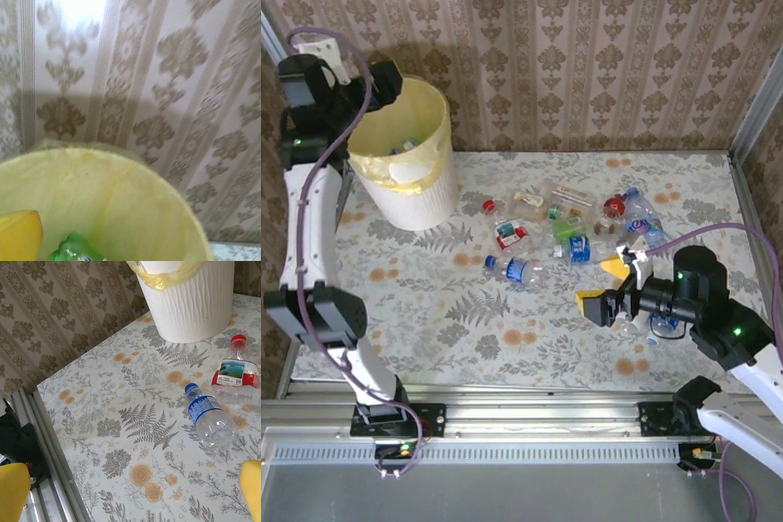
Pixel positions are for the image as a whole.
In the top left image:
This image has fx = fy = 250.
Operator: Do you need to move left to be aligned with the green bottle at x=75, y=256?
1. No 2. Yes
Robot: 2.
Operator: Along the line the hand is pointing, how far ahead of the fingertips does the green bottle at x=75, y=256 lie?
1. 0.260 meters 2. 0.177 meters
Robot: 2.
